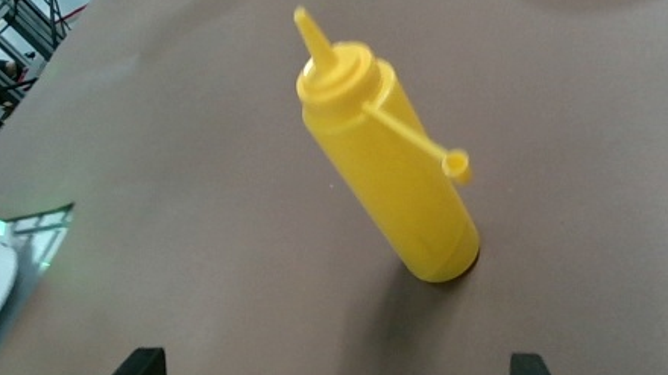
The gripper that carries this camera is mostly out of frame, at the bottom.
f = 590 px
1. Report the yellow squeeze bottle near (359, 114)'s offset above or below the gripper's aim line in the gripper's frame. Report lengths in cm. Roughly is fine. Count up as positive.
6
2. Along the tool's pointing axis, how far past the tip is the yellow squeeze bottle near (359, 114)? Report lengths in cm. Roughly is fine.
10
